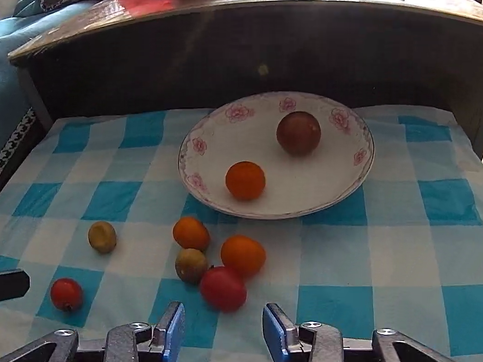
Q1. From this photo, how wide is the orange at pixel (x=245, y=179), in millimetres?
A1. 35 millimetres

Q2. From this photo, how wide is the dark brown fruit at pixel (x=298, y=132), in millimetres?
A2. 42 millimetres

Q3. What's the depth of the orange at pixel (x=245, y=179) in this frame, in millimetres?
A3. 284 millimetres

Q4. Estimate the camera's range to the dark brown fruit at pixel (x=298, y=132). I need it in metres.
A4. 0.301 metres

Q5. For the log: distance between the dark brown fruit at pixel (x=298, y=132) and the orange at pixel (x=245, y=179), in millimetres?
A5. 72 millimetres

